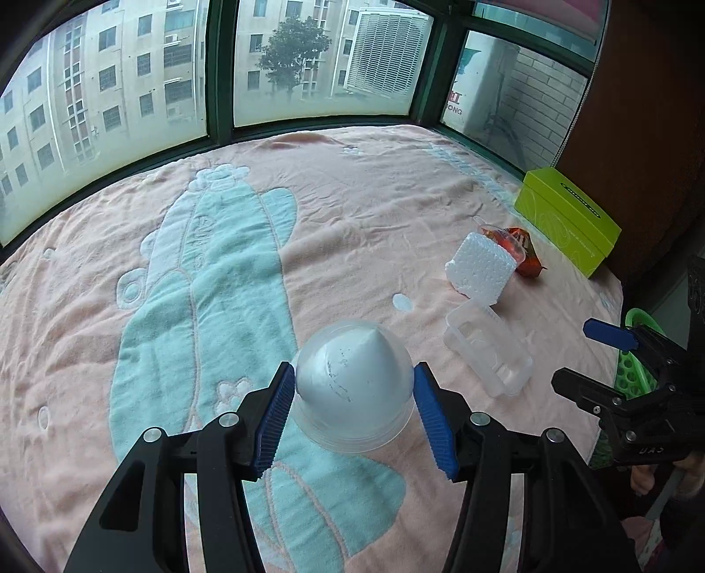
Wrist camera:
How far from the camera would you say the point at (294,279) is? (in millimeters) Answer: ~250 mm
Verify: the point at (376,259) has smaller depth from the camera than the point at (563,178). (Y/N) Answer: Y
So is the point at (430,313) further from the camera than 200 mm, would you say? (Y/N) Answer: Y
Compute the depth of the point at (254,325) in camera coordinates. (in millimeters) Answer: ~214 mm
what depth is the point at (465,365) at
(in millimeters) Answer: ~219 mm
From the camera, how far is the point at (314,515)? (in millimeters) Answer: ~133 mm
